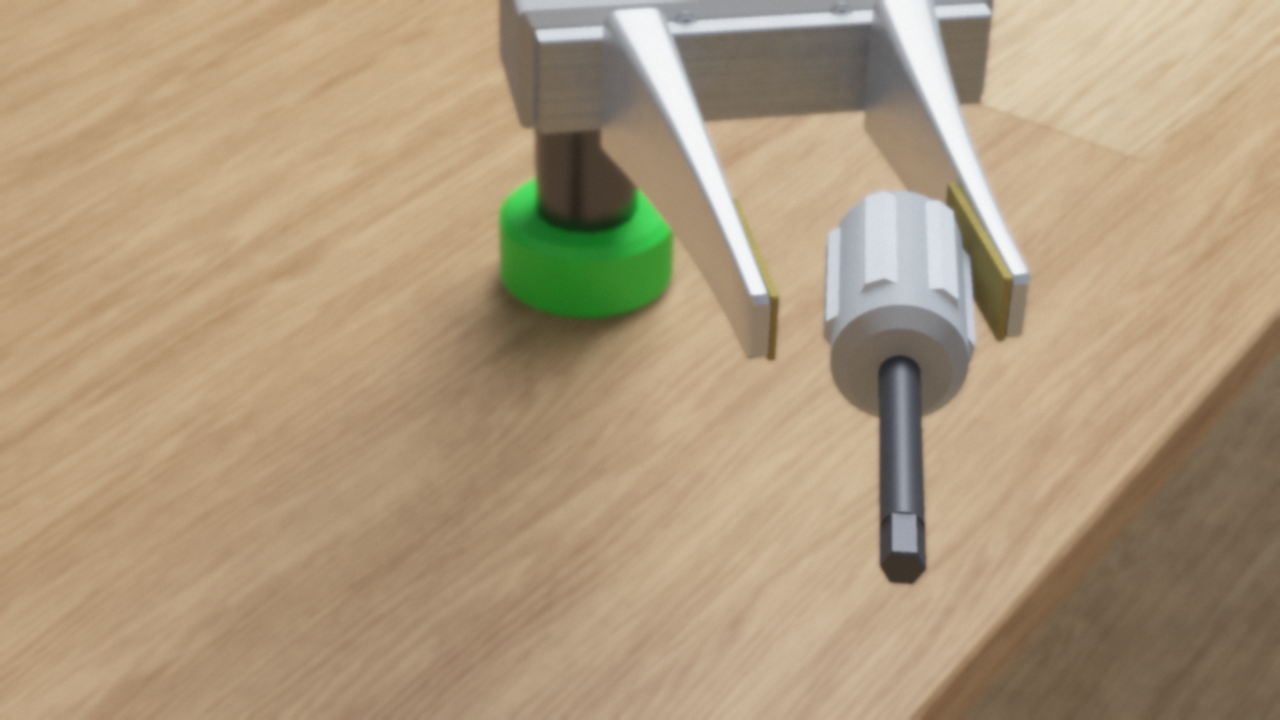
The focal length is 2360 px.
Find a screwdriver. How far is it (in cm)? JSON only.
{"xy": [899, 346], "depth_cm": 40.5}
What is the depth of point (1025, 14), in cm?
124.3
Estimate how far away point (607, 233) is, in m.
0.987
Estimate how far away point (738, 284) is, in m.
0.422
